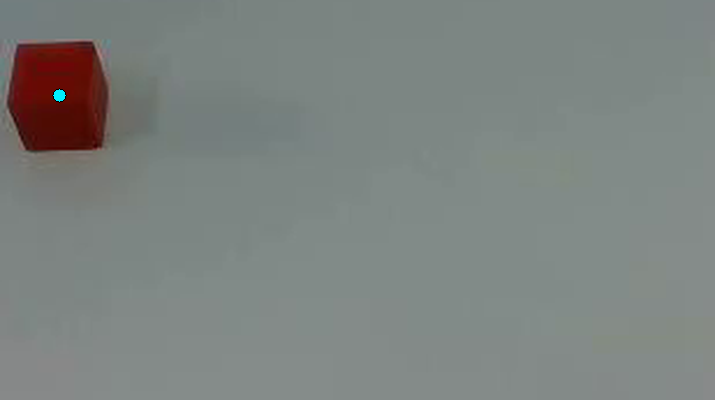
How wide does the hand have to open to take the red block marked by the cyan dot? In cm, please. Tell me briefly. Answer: Best guess: 3.9 cm.
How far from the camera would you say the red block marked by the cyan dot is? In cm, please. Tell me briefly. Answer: Looks like 50.7 cm.
